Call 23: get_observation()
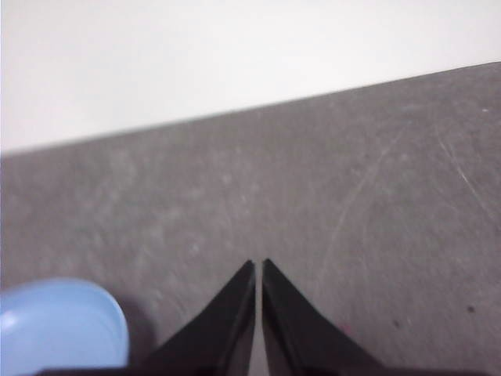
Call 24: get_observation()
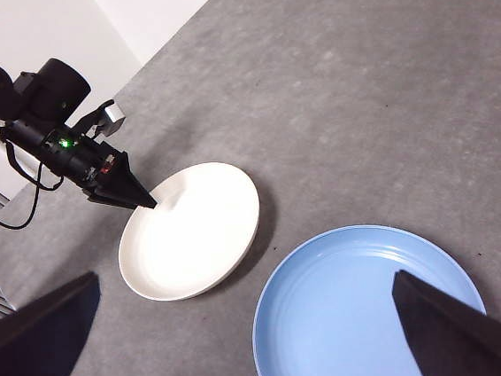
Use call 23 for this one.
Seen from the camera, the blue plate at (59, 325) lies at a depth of thirty centimetres.
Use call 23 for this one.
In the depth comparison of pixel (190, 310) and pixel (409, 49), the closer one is pixel (190, 310).
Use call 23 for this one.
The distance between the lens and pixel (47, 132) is seventy-one centimetres.
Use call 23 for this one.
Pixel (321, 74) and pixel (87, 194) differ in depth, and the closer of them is pixel (87, 194).
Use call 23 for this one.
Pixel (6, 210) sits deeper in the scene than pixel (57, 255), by twelve centimetres.
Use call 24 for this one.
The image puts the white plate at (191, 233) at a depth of fifty-one centimetres.
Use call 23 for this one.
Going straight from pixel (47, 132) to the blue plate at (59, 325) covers fifty-four centimetres.
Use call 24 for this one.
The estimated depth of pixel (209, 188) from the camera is fifty-four centimetres.
